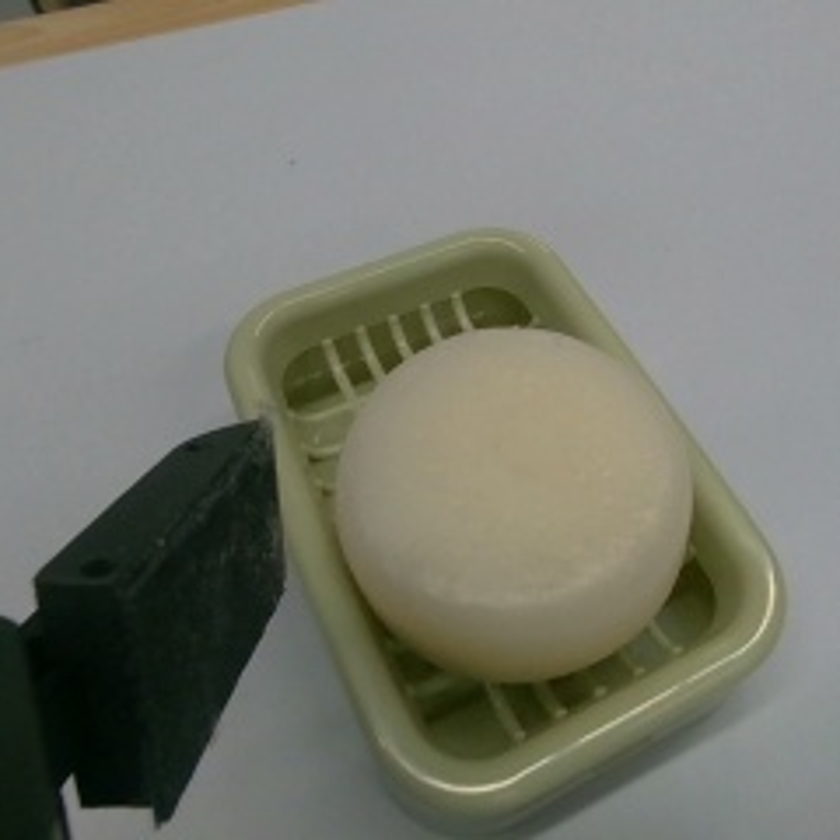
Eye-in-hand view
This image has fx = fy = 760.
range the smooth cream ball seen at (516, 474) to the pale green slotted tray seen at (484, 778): 51 mm
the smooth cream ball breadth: 65 mm
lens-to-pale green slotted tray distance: 127 mm
